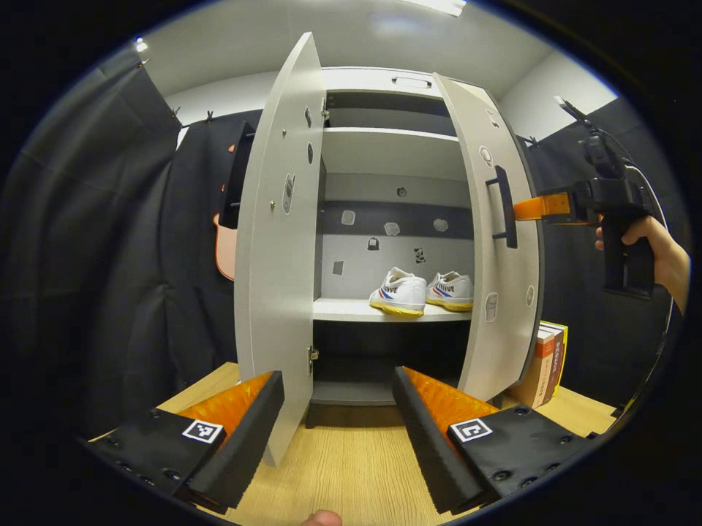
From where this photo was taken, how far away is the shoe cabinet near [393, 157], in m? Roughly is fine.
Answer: Somewhere near 0.58 metres.
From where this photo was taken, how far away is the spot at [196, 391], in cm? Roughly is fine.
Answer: Roughly 48 centimetres from the viewpoint.
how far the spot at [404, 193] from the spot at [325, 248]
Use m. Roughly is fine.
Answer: Around 0.31 metres, point to point.
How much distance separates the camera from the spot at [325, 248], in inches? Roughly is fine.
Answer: Roughly 27 inches from the viewpoint.
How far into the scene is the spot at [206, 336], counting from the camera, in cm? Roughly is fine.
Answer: That's 85 centimetres.
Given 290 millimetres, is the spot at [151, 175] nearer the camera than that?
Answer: nope
